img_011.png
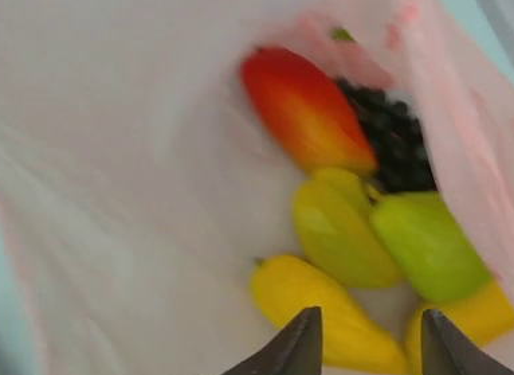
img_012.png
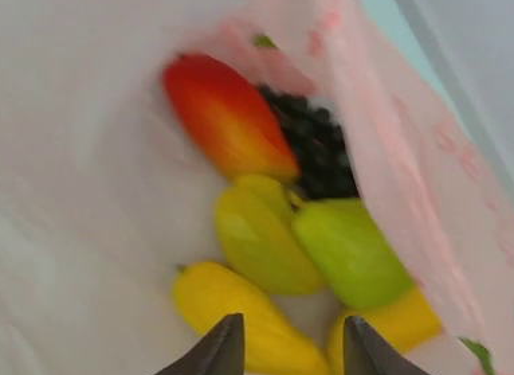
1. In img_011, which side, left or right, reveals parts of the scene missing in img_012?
left
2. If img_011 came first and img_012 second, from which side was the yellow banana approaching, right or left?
right
